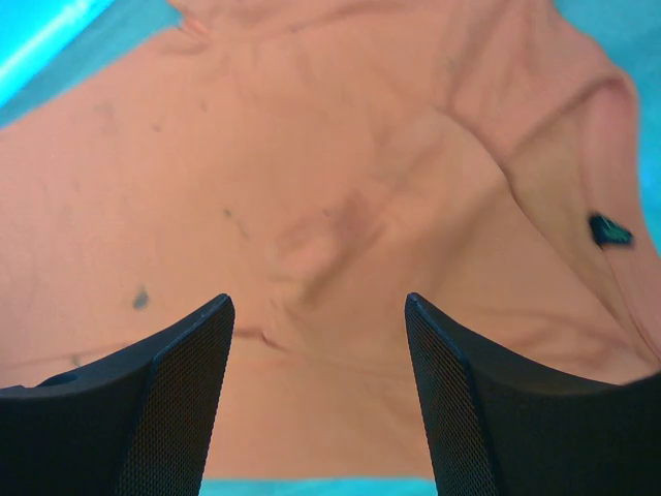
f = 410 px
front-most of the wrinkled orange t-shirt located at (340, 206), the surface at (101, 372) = The surface at (101, 372)
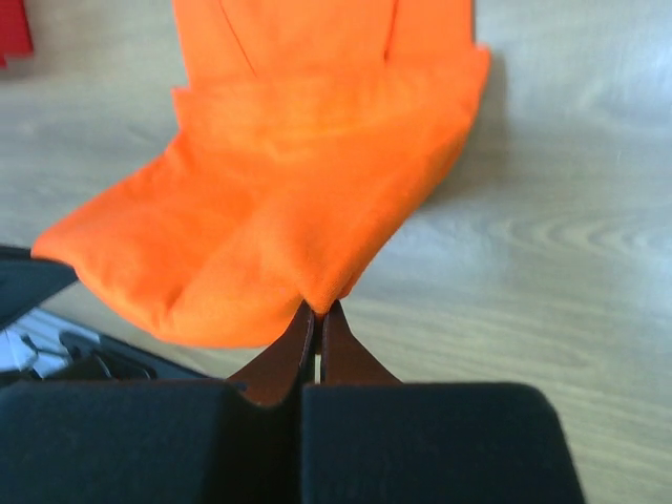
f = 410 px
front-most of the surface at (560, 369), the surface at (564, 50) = The surface at (564, 50)
